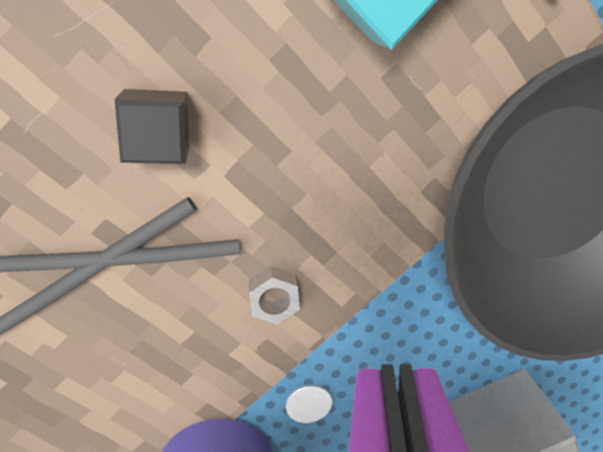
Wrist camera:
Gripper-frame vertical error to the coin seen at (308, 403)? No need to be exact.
down 12 centimetres
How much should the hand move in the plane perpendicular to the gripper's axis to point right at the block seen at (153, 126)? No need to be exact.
left 7 centimetres / up 2 centimetres
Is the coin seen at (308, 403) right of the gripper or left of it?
left
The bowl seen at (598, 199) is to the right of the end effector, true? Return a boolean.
true
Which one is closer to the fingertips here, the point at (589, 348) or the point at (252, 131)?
the point at (252, 131)
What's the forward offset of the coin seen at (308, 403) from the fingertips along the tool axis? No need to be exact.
13 centimetres
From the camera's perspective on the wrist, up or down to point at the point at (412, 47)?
up
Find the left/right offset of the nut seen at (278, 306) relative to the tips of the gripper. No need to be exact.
left 3 centimetres
